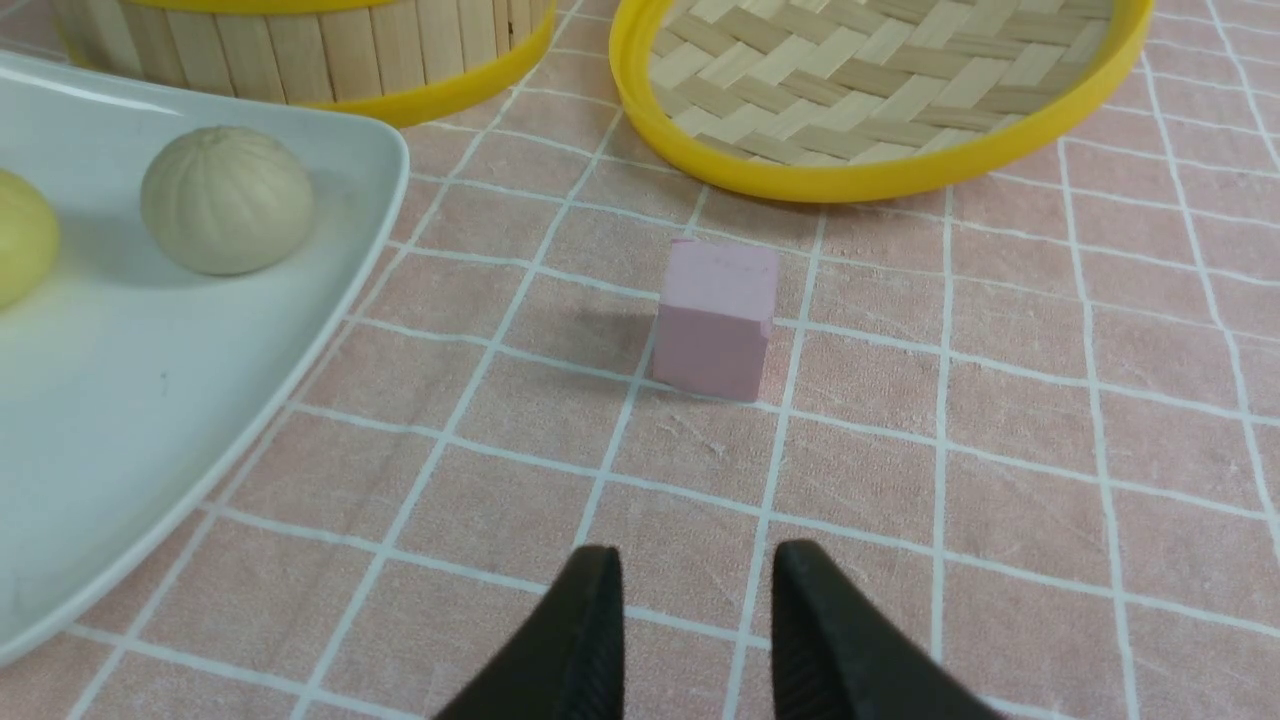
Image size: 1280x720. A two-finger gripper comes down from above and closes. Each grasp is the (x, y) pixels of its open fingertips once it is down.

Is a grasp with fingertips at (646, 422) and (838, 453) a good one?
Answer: No

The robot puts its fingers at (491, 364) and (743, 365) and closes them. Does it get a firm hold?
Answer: No

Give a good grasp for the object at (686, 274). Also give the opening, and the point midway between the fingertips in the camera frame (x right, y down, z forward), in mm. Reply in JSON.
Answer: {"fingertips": [[626, 328], [799, 355]], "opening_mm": 56, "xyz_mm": [17, -11, 288]}

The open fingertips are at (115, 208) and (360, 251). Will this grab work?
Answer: Yes

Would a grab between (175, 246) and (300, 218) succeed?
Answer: No

